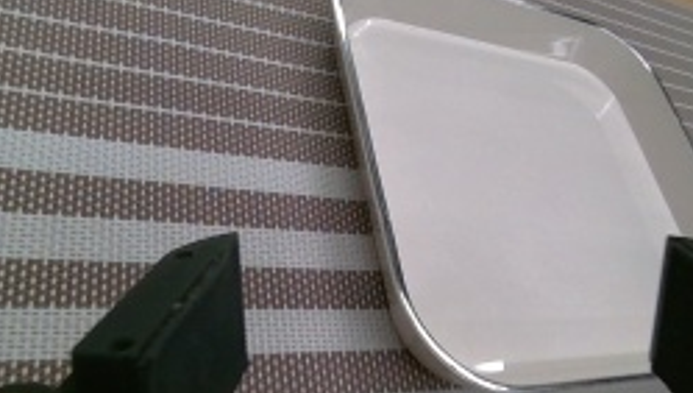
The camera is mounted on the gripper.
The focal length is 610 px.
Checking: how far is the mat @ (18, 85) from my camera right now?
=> The depth is 6.1 inches.
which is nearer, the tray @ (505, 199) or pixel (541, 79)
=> The nearer one is the tray @ (505, 199).
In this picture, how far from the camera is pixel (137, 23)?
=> Somewhere near 7.1 inches.
